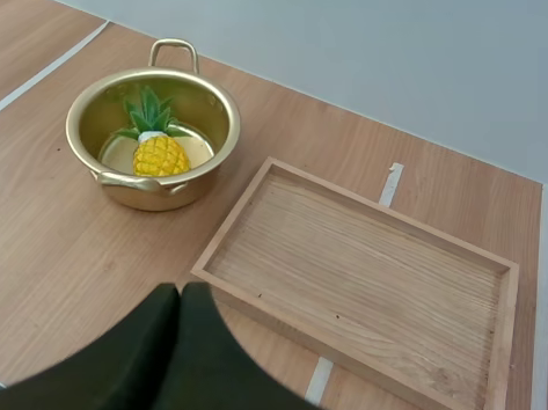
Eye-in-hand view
(1) Please estimate the real-world length of the wooden tray, taking its longest visible dimension. Report lengths in centimeters.
Solution: Roughly 25.9 cm.
(2) Could you work out the distance between the wooden tray at column 404, row 304 and the pineapple at column 159, row 156? Report lengths in centimeters.
Solution: Close to 26.0 cm.
